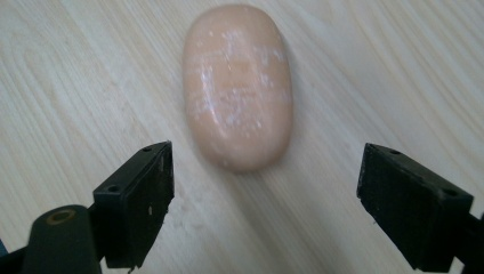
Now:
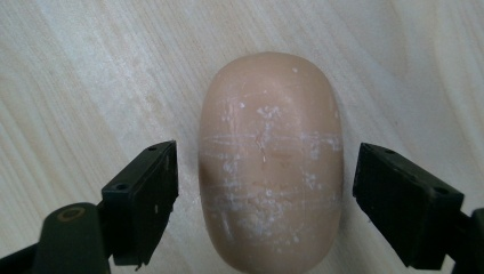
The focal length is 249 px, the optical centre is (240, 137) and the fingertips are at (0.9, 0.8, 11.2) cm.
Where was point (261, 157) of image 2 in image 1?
[227, 66]
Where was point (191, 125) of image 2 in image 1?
[177, 69]
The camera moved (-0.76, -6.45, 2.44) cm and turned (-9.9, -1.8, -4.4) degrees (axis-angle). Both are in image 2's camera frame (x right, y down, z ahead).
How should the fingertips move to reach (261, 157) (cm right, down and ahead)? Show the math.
Match in image 1: (227, 66)
Lens distortion: small
Corrected for the turn = (227, 66) rotated by (9.9, 1.8, 4.4) degrees = (242, 16)
Disparity in y = 16 - 157 = -141 px
Pixels from centre = 16 - 137 = -121 px
Depth = (focal length · move down - pixels from centre · move ahead) / disparity = (249 · (-6.45) - (-121) · 2.44) / (-141) = (-1606.05 - (-295.24)) / (-141) = -1310.81 / (-141) = 9.3 cm
Right of the camera = (x - centre x) · depth / focal length = (261 - 240) · 9.3 / 249 = 0.8 cm
Down from the camera = (y - centre y) · depth / focal length = (157 - 137) · 9.3 / 249 = 0.7 cm
Offset = (right, down, depth) - fingertips = (0.8, 0.7, 9.3) - (0.9, 0.8, 11.2) = (-0.1, -0.1, -1.9) cm
Is that point where the fingertips would close? yes
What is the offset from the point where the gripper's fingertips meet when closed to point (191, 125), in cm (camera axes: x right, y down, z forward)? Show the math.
Match in image 1: (177, 69)
Lens distortion: small
Corrected for the turn = (177, 69) rotated by (9.9, 1.8, 4.4) degrees = (189, 16)
Disparity in y = 16 - 125 = -109 px
Pixels from centre = 16 - 137 = -121 px
Depth = (focal length · move down - pixels from centre · move ahead) / disparity = (249 · (-6.45) - (-121) · 2.44) / (-109) = (-1606.05 - (-295.24)) / (-109) = -1310.81 / (-109) = 12.0 cm
Right of the camera = (x - centre x) · depth / focal length = (191 - 240) · 12.0 / 249 = -2.4 cm
Down from the camera = (y - centre y) · depth / focal length = (125 - 137) · 12.0 / 249 = -0.6 cm
Offset = (right, down, depth) - fingertips = (-2.4, -0.6, 12.0) - (0.9, 0.8, 11.2) = (-3.3, -1.4, 0.8) cm
Is that point where the fingertips would close? maybe
